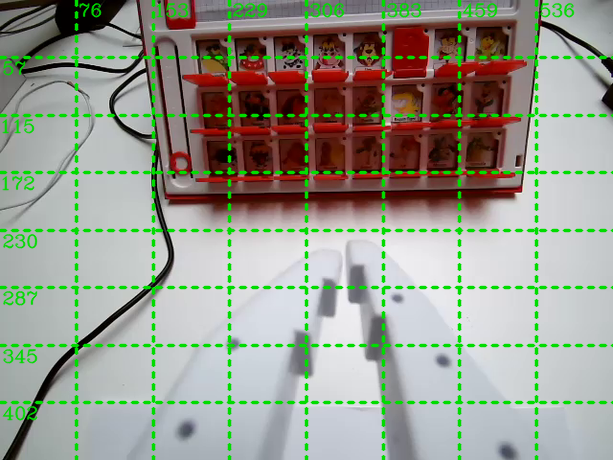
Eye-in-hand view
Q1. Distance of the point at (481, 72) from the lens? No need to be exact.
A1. about 10 in

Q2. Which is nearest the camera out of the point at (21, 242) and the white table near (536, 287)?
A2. the white table near (536, 287)

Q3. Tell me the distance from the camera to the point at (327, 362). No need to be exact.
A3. about 8 in

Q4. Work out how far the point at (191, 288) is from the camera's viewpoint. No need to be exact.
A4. about 10 in

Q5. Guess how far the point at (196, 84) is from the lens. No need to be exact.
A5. about 11 in

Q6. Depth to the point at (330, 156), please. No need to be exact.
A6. about 11 in

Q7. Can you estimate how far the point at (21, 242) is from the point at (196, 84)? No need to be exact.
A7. about 8 in

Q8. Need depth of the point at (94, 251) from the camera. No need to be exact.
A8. about 11 in

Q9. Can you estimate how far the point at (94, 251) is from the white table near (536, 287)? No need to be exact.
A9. about 13 in

